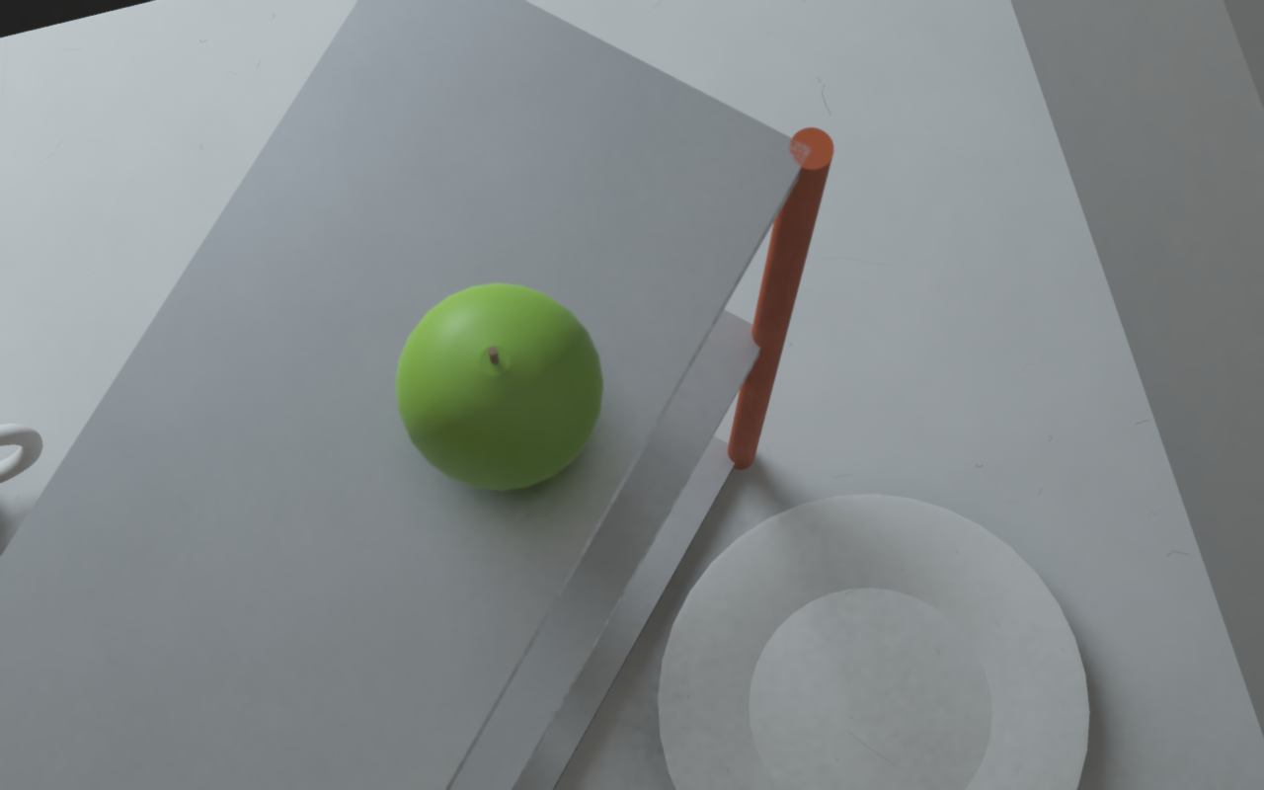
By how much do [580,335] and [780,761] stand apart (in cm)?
47.1

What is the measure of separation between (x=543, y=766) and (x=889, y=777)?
16.6cm

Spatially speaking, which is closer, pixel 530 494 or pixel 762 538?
pixel 530 494

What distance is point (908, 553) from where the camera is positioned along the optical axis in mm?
1074

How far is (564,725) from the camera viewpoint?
3.448 feet

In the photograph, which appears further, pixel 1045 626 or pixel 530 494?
pixel 1045 626

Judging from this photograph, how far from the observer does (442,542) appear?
66.0 cm

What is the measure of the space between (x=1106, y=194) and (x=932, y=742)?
0.283 m

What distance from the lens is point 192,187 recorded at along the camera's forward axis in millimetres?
1132

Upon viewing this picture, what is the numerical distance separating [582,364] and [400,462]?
2.93 inches

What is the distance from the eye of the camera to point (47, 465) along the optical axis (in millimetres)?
1094

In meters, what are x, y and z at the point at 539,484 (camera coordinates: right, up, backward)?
(-0.028, -0.027, -0.665)

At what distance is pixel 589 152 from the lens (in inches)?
27.29

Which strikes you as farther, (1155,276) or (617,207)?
(1155,276)

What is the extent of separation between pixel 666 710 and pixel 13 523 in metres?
0.336

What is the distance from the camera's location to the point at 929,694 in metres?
1.063

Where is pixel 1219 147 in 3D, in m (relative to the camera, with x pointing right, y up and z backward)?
(0.246, 0.104, -0.921)

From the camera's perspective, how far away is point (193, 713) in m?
0.647

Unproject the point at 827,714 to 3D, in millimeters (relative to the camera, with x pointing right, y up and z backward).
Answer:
(94, -154, -1060)

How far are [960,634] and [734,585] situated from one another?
0.113 meters

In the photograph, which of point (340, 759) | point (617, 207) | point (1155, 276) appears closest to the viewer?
point (340, 759)

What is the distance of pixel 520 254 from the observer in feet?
2.245

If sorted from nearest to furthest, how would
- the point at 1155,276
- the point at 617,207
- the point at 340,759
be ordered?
the point at 340,759, the point at 617,207, the point at 1155,276
